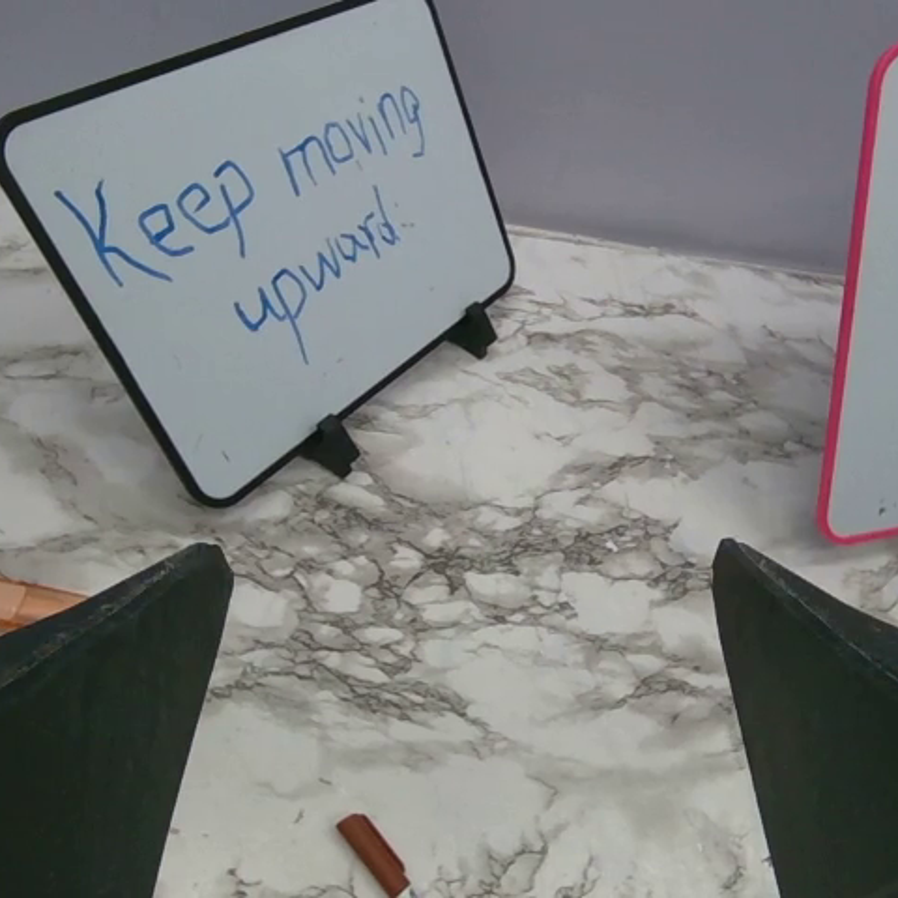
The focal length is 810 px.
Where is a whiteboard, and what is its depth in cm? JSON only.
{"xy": [249, 186], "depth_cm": 43.1}
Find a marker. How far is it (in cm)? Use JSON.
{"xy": [369, 840], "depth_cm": 36.9}
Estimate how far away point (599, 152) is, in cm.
65.8
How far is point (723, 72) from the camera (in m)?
0.610
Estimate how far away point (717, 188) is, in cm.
69.4
